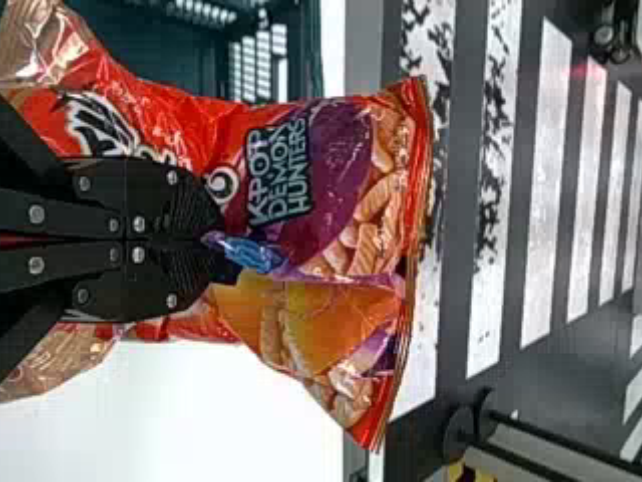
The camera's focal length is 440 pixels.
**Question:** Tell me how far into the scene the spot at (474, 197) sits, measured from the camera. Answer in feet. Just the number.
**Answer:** 7.7

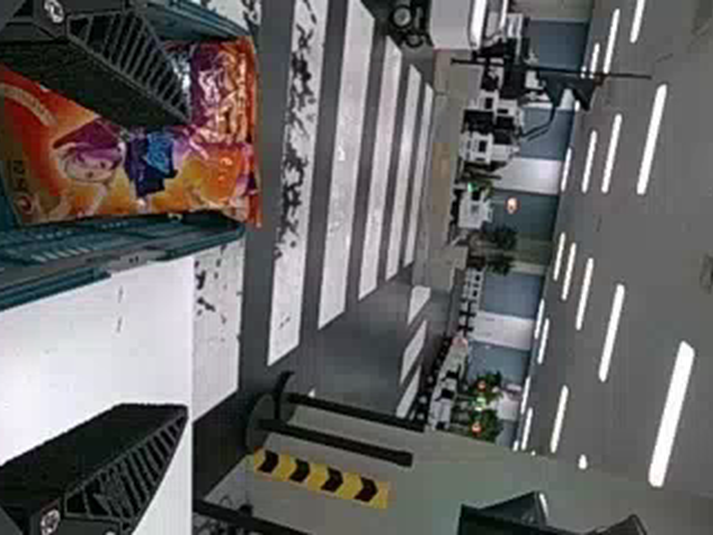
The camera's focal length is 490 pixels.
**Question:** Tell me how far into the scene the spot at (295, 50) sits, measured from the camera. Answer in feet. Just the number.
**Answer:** 8.1

